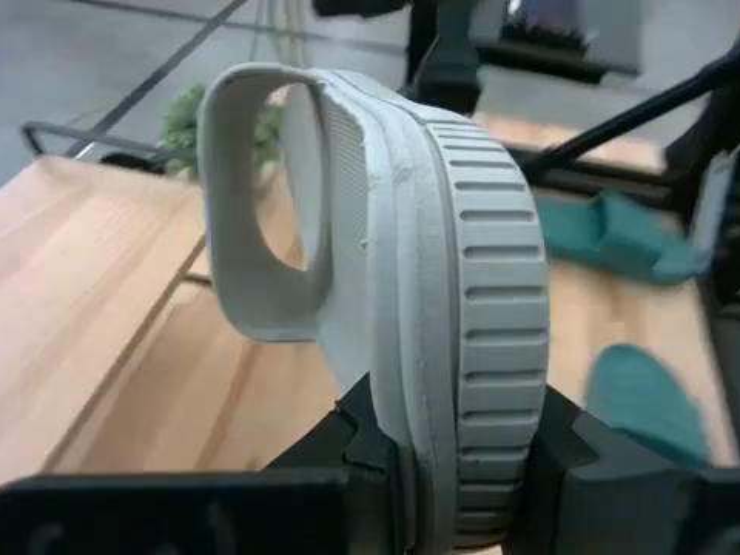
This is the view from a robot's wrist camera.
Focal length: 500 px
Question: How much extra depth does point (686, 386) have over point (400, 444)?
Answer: around 0.446 metres

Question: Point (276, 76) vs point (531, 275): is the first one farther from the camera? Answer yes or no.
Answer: yes

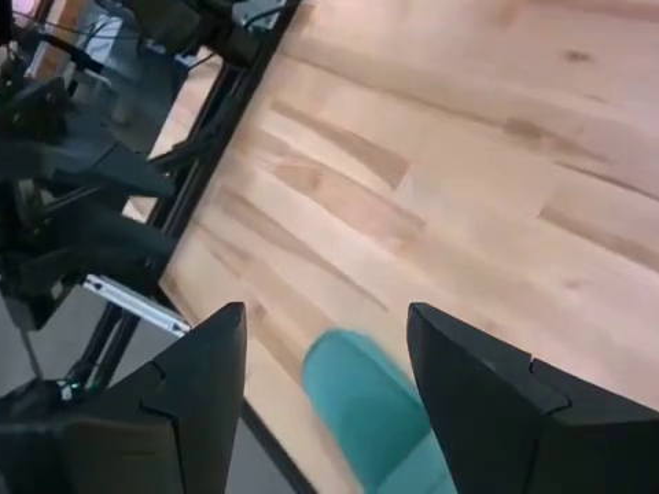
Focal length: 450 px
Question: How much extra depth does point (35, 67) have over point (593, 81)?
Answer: around 0.900 metres

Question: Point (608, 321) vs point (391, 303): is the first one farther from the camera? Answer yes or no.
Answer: no

